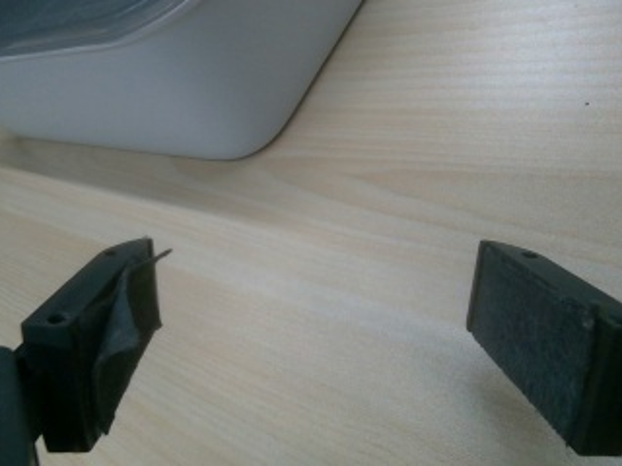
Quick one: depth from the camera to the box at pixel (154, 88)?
184 mm
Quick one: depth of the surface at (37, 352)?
61 mm
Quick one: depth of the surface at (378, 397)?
139 mm
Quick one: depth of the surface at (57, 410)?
64 mm
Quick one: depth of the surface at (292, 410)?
146 mm
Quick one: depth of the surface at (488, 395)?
128 mm
